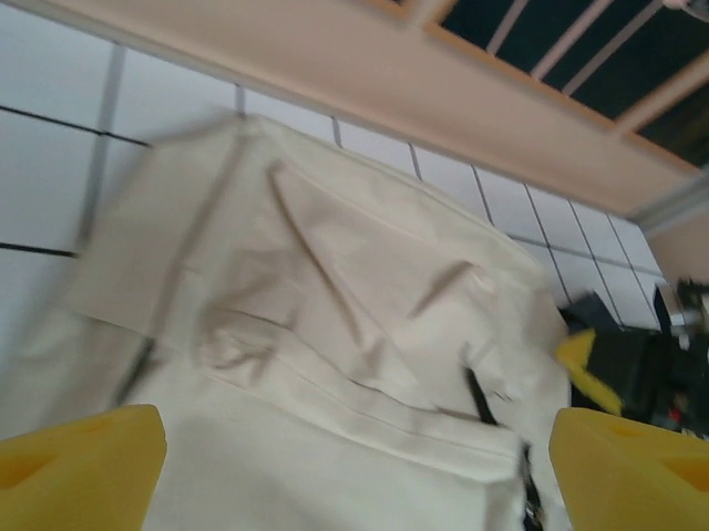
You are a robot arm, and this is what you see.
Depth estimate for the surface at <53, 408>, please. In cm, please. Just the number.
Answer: 22.2
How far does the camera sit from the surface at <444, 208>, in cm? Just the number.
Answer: 41.6
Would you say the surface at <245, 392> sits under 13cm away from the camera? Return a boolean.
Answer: False
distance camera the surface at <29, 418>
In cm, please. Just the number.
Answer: 21.5
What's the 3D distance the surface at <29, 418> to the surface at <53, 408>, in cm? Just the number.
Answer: 1.0
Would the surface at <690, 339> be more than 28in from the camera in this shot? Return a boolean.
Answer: False
